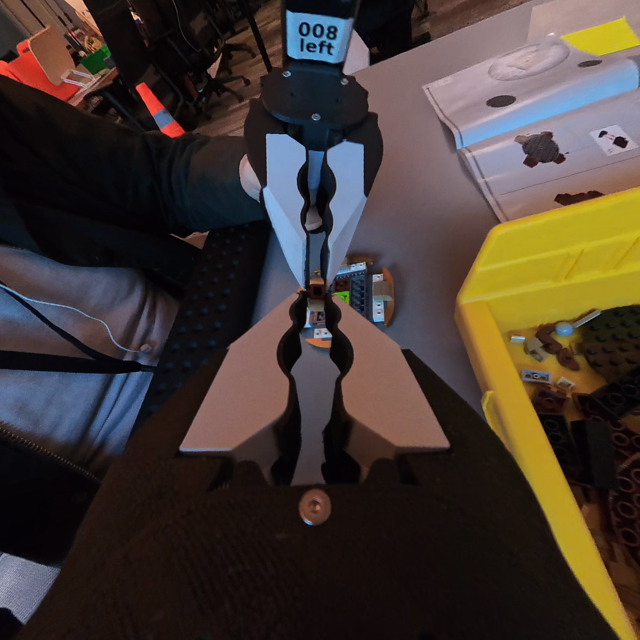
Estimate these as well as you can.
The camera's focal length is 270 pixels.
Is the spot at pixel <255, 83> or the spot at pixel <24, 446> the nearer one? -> the spot at pixel <24, 446>
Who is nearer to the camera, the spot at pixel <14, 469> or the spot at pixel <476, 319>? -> the spot at pixel <476, 319>
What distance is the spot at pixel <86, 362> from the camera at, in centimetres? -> about 27 cm
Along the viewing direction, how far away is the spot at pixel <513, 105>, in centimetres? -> about 31 cm
